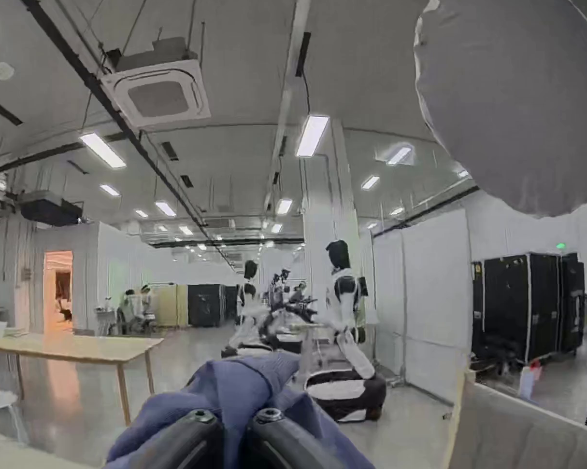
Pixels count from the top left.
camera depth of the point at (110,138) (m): 3.6
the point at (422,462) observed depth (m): 1.2
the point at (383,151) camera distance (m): 7.6
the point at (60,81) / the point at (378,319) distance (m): 6.9
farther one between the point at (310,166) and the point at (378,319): point at (310,166)
